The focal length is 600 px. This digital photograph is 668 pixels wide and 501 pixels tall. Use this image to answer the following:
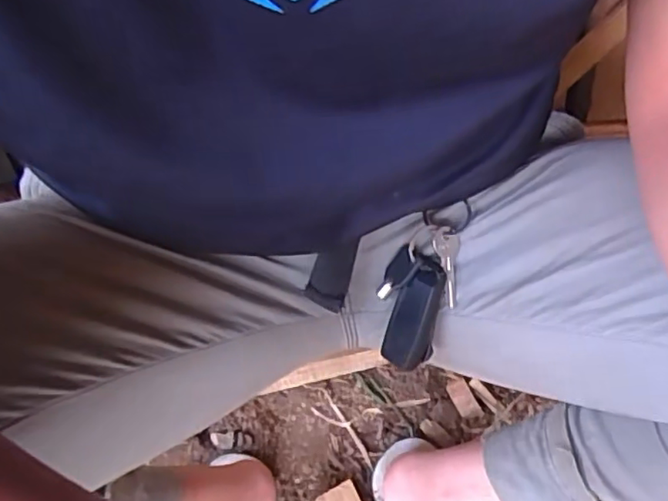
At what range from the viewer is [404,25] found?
22.6cm

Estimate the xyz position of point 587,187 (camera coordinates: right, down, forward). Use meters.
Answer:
(0.158, -0.039, 0.365)

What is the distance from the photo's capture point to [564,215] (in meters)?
0.364

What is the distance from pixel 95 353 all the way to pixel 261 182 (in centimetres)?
14.6

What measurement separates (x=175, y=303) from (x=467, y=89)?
8.38 inches

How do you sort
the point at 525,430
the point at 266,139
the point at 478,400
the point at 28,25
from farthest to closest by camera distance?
the point at 478,400, the point at 525,430, the point at 266,139, the point at 28,25

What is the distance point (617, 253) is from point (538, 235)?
0.049m

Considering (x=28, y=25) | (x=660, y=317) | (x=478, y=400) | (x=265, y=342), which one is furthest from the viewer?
(x=478, y=400)

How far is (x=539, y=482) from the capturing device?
0.417 meters

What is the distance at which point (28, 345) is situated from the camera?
317 mm

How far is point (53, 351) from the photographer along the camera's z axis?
0.324 m

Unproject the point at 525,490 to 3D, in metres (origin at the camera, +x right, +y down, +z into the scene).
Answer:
(0.137, 0.172, 0.426)

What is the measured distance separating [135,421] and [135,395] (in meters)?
0.021

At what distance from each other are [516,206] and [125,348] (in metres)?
0.252

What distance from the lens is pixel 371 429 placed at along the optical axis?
2.045 ft

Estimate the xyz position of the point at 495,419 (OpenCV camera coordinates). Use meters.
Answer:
(0.166, 0.173, 0.611)

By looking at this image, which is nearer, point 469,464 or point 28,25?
point 28,25

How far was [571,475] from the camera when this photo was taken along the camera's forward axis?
395 mm

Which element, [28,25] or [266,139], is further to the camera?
[266,139]

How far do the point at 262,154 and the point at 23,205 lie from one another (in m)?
0.192

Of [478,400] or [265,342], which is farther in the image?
[478,400]

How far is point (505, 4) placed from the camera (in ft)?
0.764

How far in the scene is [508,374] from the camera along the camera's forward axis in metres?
0.396
